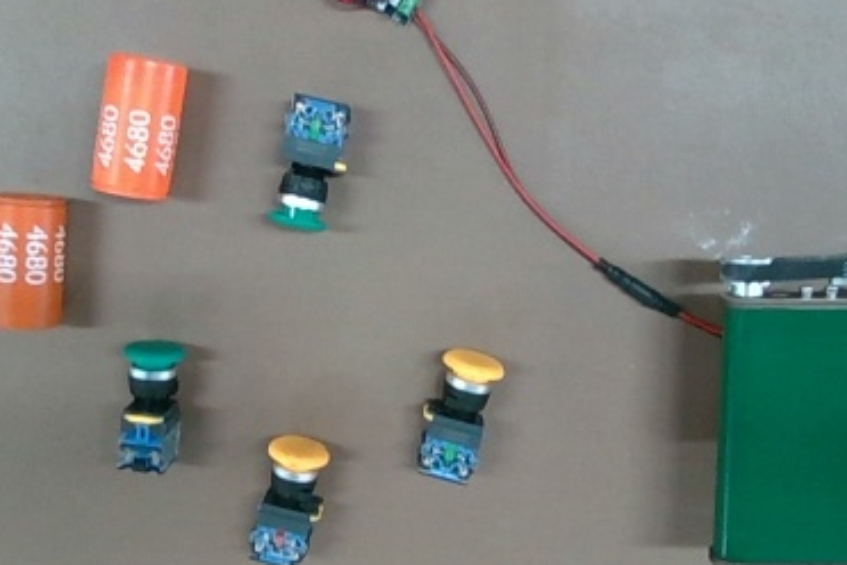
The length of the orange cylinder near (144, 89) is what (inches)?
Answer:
3.2 inches
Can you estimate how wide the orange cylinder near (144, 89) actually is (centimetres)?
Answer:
4.6 centimetres
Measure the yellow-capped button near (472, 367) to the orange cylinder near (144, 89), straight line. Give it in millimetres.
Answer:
253 millimetres
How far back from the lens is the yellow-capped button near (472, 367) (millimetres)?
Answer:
538 millimetres
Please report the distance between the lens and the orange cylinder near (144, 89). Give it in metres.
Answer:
0.505 metres
